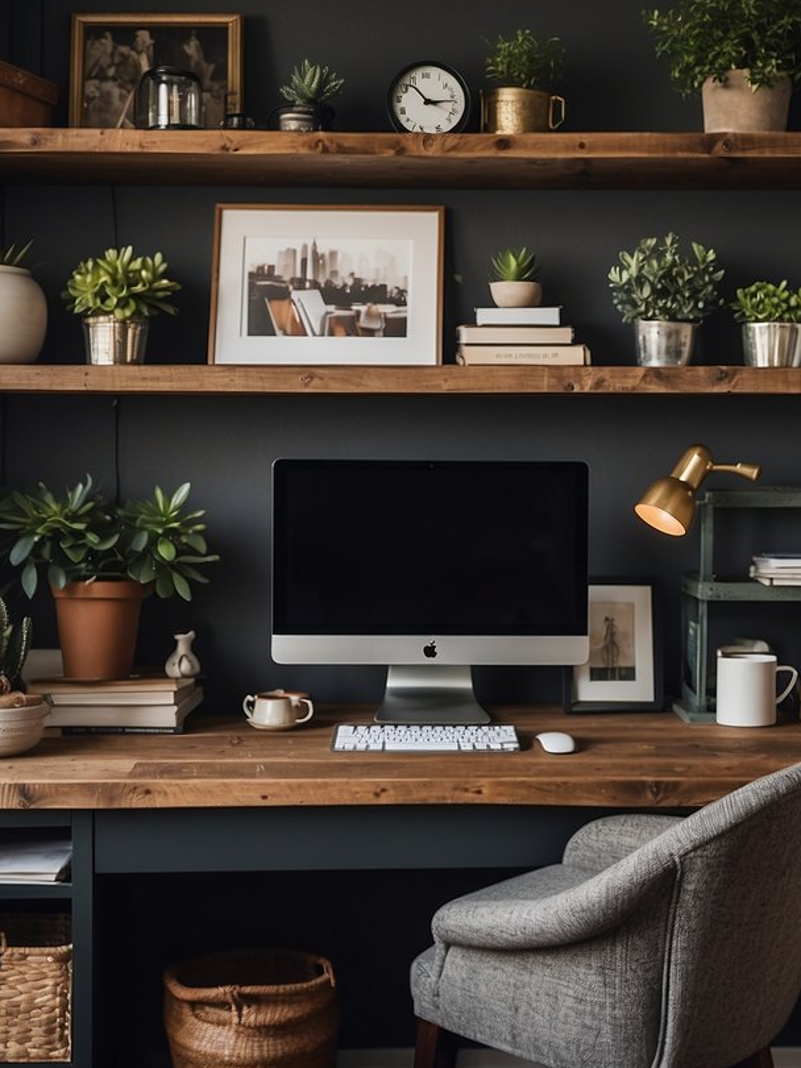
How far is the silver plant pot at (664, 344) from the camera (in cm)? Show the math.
Edges: (635, 342), (694, 342)
Physical size ≈ 11.7 cm
Size in the image = 694 − 635 = 59 px
Focal length ≈ 1300 px
Depth = focal length × physical size / size in the image = 1300 × 11.7 / 59 = 257.8 cm
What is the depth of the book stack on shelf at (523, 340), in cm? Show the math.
Edges: (457, 346), (587, 347)
Physical size ≈ 25.8 cm
Size in the image = √((587 − 457)² + (347 − 346)²) = 130 px
Depth = focal length × physical size / size in the image = 1300 × 25.8 / 130 = 258.0 cm
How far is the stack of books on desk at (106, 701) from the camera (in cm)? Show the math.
Edges: (29, 690), (203, 690)
Physical size ≈ 33.4 cm
Size in the image = 203 − 29 = 174 px
Depth = focal length × physical size / size in the image = 1300 × 33.4 / 174 = 249.5 cm
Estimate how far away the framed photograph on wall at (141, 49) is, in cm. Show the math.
Edges: (69, 70), (243, 70)
Physical size ≈ 36.3 cm
Size in the image = 243 − 69 = 174 px
Depth = focal length × physical size / size in the image = 1300 × 36.3 / 174 = 271.2 cm
